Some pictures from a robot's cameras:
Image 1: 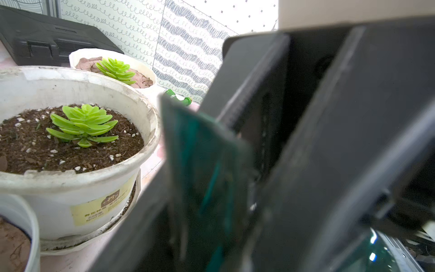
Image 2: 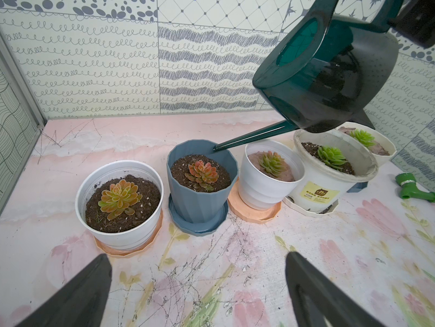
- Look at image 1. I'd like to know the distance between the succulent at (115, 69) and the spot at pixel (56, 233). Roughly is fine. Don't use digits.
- two hundred thirty-eight millimetres
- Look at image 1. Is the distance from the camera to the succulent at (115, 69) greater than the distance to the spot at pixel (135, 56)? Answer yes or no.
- no
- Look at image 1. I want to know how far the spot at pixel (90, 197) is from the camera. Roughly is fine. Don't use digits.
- one hundred forty-four millimetres
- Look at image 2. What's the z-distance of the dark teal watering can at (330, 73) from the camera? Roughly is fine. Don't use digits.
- two hundred sixty-two millimetres
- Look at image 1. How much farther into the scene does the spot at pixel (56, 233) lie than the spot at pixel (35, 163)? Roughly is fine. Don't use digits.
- twenty-six millimetres
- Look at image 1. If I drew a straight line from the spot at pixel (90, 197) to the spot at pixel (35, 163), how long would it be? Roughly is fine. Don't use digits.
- fifty-six millimetres
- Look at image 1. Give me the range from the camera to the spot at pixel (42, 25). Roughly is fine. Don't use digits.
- three hundred ninety-four millimetres
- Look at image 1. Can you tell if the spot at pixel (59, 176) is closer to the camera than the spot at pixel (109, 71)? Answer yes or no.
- yes
